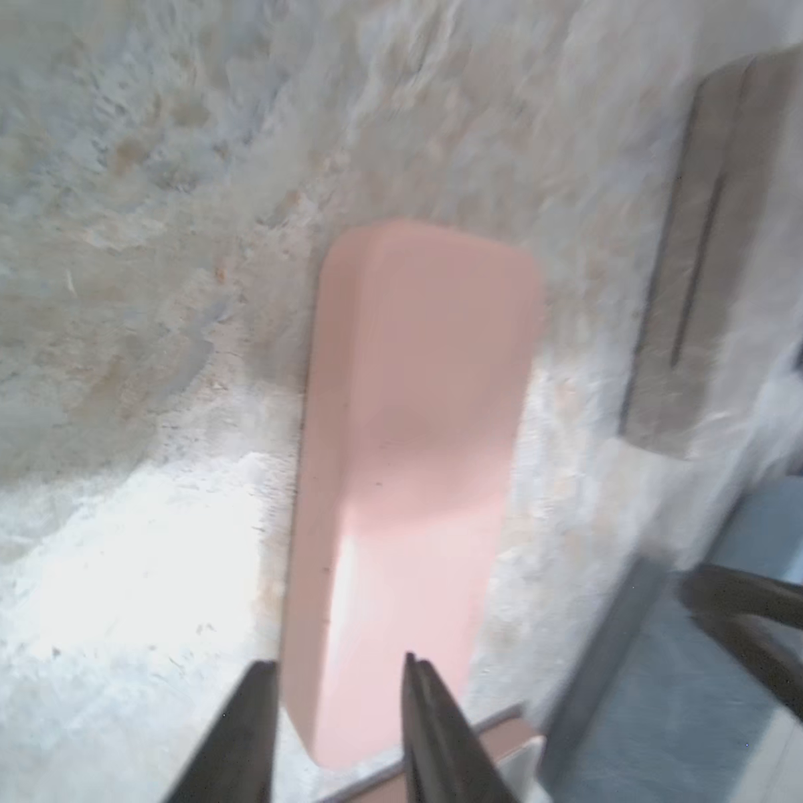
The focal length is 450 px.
Operator: Please estimate how far the pink case seen at (430, 299) lies ahead of the gripper tips along its pointing axis. Give it in cm.
Robot: About 5.6 centimetres
Operator: What lateral and vertical jog brings the TCP onto the line toward the pink case seen at (430, 299)? Give it in cm.
Robot: 2.3 centimetres right, then 6.2 centimetres up
